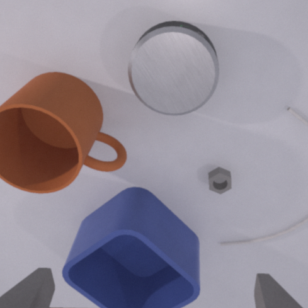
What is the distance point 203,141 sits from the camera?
1.353 feet

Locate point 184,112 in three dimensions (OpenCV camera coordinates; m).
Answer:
(0.029, -0.040, 0.360)

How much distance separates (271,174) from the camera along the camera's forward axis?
42.6 cm

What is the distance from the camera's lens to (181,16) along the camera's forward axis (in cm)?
35.0

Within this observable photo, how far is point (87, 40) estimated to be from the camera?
1.214ft

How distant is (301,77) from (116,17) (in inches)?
7.55

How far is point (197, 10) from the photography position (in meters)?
0.345

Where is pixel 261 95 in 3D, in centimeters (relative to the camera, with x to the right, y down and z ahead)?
(11.2, -6.0, 38.0)

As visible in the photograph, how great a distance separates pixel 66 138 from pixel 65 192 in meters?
0.078

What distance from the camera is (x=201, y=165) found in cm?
42.9

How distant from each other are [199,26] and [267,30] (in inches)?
2.55

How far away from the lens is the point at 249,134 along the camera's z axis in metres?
0.403

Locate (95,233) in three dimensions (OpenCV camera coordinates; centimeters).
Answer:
(-6.5, 8.8, 41.9)

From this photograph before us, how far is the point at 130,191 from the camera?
444 mm

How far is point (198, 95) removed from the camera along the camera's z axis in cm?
35.0
